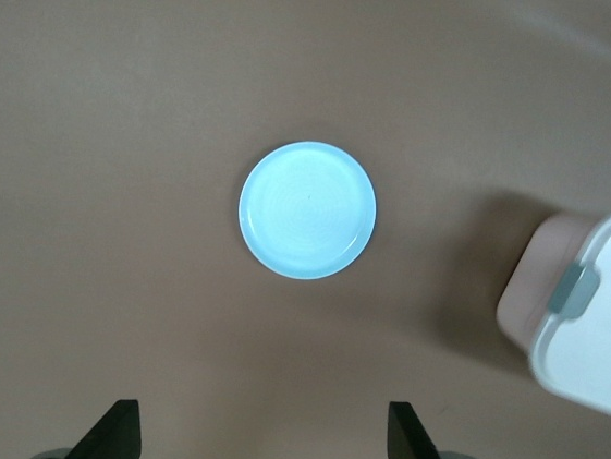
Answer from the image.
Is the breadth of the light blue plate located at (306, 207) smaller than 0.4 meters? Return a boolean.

True

